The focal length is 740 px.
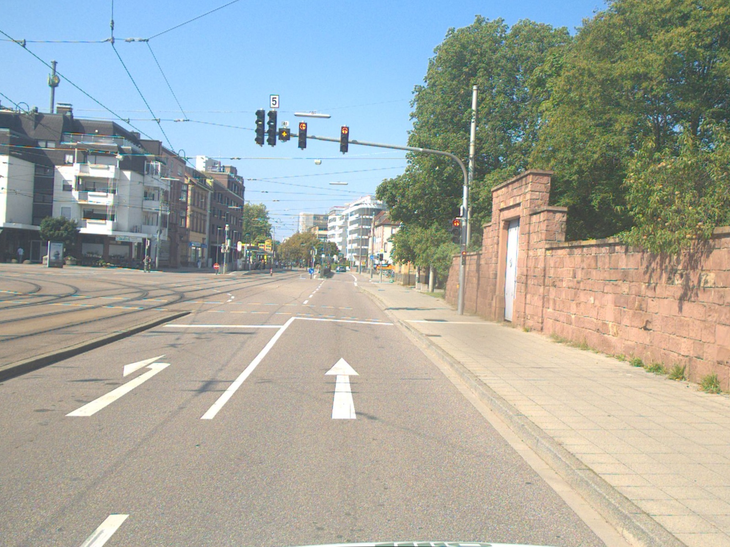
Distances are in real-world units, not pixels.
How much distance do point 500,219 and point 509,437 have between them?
16118 mm

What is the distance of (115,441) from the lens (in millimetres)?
6453

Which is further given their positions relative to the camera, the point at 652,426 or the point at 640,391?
the point at 640,391

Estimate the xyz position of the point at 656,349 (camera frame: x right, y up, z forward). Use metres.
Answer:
(4.38, -1.10, 10.92)

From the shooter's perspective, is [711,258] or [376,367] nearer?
[711,258]

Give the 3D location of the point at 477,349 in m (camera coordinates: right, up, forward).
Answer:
(2.00, -1.28, 12.94)

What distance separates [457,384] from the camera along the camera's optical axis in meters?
9.79

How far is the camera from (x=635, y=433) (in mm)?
6386

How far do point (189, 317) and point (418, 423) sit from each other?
1339 centimetres

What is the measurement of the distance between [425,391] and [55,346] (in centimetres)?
665

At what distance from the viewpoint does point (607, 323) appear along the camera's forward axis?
512 inches

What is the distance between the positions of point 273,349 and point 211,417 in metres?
5.70

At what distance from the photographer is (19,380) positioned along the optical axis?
9.74 m

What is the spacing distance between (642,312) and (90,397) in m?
8.11

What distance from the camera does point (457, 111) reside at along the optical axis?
122 feet

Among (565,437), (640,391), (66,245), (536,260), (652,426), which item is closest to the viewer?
(565,437)

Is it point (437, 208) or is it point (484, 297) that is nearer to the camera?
point (484, 297)

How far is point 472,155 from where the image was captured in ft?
114

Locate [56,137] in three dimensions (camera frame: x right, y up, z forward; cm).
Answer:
(-3298, 1389, 8017)

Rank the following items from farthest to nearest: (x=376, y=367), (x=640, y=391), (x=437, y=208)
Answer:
(x=437, y=208), (x=376, y=367), (x=640, y=391)

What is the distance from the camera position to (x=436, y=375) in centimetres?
1047

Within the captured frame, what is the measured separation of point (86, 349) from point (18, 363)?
250 cm

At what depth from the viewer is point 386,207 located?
1588 inches
